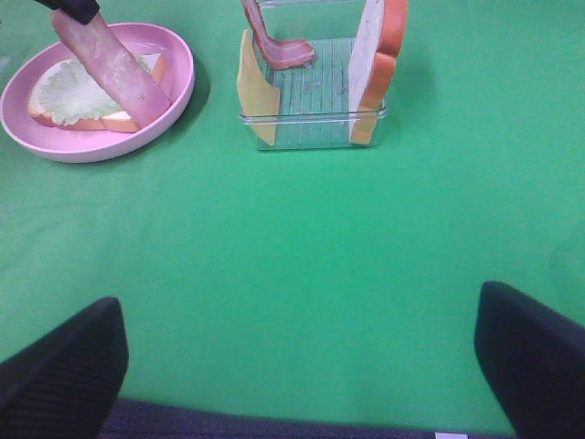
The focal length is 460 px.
> What distance is the yellow cheese slice at pixel 259,96 from the camera at?
434 millimetres
> Which sits closer to the camera, the pink plate at pixel 61,145 or the bread slice at pixel 382,23, in this frame?
the bread slice
> Tell me if the bacon strip at pixel 106,59 would slide into a 20 millimetres opening without touching the sides. Return a boolean.
false
> how long the bacon strip at pixel 106,59 is?
117 millimetres
